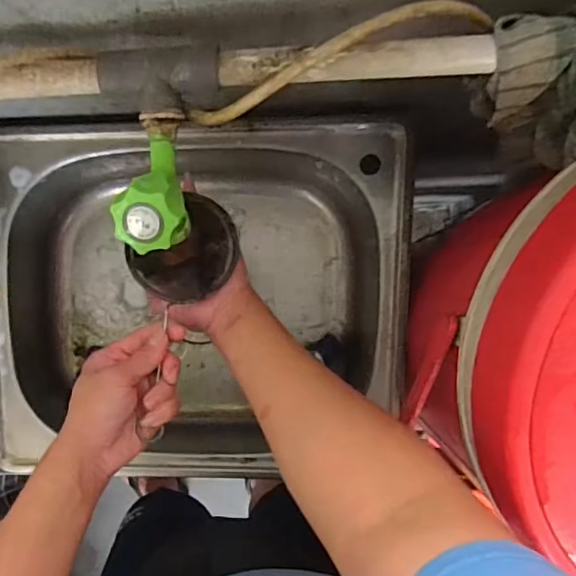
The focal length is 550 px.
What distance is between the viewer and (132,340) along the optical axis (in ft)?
1.489

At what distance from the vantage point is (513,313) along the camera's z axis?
38.8 centimetres

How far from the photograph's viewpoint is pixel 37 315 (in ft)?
2.354

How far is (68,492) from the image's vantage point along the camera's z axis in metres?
0.378

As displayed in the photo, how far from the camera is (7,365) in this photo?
0.597 m

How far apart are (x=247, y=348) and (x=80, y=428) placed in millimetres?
152

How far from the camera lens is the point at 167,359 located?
0.444 metres

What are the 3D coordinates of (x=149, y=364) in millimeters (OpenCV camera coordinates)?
(-118, 66, 433)

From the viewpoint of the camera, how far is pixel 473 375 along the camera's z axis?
42.4cm

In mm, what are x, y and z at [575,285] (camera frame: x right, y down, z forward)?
(165, 5, 363)

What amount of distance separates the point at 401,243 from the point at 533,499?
0.314 metres

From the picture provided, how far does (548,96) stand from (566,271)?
0.418 ft

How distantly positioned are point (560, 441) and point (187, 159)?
0.479m

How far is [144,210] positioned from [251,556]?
0.749 metres

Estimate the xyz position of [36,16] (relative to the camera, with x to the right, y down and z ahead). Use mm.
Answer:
(-185, -191, 399)

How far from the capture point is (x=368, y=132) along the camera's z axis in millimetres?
630

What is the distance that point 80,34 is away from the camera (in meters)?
0.431
